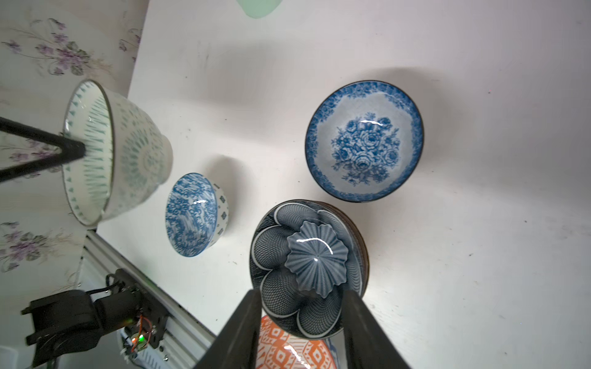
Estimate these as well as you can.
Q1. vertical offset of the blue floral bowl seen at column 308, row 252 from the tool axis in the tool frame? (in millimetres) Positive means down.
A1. 78

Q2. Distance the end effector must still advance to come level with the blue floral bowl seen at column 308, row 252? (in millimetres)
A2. 110

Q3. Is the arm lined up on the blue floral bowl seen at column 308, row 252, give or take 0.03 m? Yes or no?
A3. no

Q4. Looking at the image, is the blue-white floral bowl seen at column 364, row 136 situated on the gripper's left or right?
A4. right

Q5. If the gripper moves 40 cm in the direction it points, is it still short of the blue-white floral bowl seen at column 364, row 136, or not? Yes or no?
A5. no

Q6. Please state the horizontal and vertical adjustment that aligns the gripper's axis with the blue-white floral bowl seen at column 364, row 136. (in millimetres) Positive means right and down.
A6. [80, -23]

